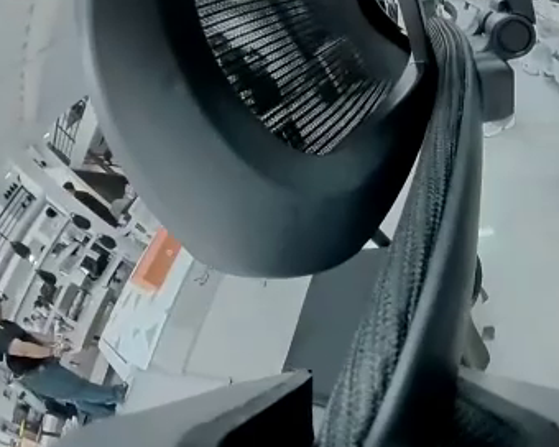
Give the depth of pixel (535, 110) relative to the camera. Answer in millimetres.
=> 1057mm
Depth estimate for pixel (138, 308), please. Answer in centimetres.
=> 93.6cm
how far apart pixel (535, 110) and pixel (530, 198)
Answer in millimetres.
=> 893mm
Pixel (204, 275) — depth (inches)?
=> 44.7in
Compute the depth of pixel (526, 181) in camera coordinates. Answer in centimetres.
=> 87.4cm
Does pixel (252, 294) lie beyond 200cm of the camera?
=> no
